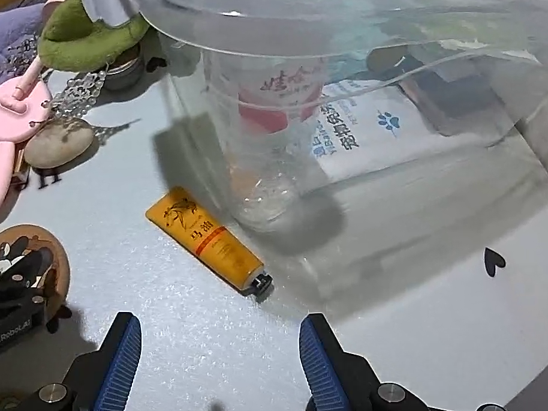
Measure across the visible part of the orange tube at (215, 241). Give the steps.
Physical size ≈ 3.0 cm
Opposite edges: (198, 260), (227, 229)
Size in the image = √((227 - 198)² + (260 - 229)²) = 42 px
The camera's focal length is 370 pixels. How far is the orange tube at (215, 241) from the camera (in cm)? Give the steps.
Distance = focal length · physical size / size in the image = 370 · 3.0 / 42 = 26.4 cm
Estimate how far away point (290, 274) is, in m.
0.266
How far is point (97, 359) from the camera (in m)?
0.090
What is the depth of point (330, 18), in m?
0.085
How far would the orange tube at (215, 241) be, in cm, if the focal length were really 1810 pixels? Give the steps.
Distance = focal length · physical size / size in the image = 1810 · 3.0 / 42 = 129.3 cm
